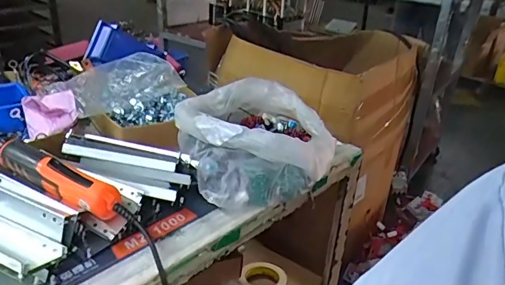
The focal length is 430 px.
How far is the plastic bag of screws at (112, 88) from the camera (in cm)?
80.9
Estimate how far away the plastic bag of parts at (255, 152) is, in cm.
76.7
